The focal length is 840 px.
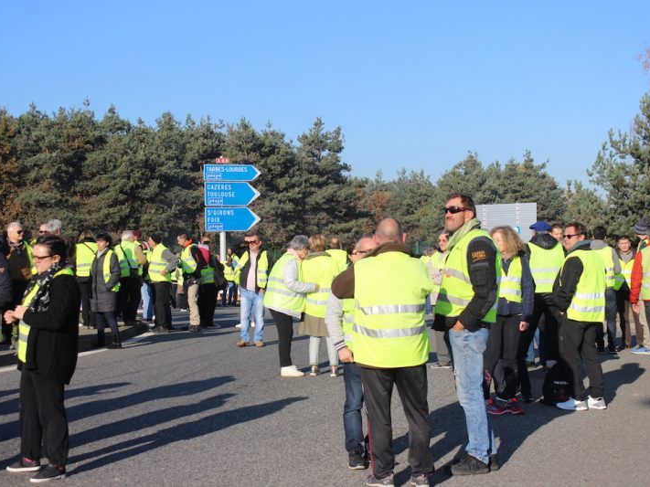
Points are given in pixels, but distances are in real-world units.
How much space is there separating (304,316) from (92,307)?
525 centimetres

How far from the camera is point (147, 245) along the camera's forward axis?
2141 cm

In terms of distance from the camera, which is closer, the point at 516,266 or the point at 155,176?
the point at 516,266

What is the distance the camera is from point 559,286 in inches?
357

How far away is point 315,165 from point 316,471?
53.6m

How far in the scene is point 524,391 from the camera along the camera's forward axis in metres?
9.50

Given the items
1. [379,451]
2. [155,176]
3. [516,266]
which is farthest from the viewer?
[155,176]

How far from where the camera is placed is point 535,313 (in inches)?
405

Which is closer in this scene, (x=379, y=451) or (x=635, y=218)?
(x=379, y=451)

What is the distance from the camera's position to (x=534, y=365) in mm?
12506

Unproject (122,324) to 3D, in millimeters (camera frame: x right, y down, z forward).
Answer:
(-4508, 1807, 18678)

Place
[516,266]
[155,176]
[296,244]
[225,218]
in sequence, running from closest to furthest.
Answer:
[516,266]
[296,244]
[225,218]
[155,176]

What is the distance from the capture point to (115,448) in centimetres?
733

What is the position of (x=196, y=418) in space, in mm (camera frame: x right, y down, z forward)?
(-1315, 1790, 8582)

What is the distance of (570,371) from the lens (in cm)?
902

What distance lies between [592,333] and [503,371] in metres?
1.11

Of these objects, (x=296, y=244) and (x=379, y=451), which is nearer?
(x=379, y=451)

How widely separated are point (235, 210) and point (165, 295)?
9.92 meters

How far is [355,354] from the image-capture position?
19.6 feet

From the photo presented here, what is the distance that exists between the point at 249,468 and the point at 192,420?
2093 millimetres

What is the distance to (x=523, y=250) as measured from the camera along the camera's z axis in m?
9.17

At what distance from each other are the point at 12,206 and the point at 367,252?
133ft

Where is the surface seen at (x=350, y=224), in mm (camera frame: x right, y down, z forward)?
(1789, -1342, 58925)
